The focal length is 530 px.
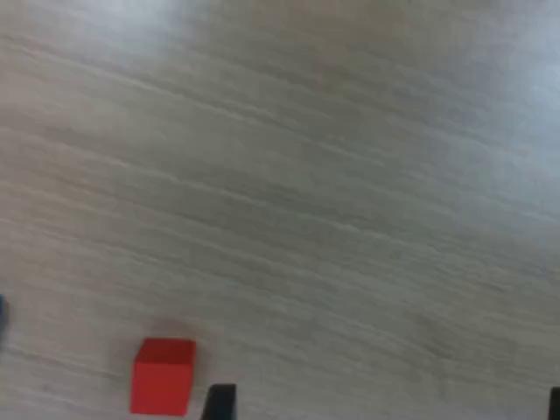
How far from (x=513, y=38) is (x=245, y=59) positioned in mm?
119

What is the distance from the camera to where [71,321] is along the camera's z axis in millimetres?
260

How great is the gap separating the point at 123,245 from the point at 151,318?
39mm

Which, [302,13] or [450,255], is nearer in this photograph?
[302,13]

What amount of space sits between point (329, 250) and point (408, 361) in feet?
0.23

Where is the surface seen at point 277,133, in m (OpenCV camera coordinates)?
(-0.001, -0.036, 0.245)

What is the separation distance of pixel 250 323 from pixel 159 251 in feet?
0.19

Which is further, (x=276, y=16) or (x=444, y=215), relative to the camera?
(x=444, y=215)

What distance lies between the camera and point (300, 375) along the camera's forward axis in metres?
0.27

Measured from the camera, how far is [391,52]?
9.43 inches

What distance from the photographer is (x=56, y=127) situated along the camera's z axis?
242 mm

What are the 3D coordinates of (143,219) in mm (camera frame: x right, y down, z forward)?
(-64, 4, 251)

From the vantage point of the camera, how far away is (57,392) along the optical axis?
267 millimetres

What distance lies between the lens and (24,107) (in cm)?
24.0

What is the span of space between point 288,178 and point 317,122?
0.03m

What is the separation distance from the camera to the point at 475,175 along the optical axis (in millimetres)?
252

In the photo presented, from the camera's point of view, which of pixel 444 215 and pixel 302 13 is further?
pixel 444 215

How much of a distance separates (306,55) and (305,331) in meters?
0.13

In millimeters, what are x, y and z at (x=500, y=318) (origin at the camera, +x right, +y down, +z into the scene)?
(110, 53, 267)

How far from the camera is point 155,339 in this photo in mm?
262

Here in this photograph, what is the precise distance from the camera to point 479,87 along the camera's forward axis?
244 millimetres
